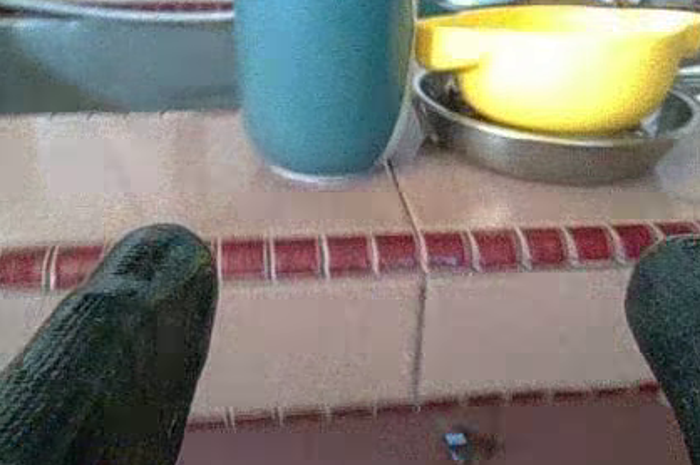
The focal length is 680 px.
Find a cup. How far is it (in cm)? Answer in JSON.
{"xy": [322, 27], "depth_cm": 26.4}
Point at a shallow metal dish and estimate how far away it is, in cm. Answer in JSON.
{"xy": [530, 156], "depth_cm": 30.1}
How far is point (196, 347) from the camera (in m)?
0.094
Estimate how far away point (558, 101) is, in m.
0.293
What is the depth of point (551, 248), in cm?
26.8
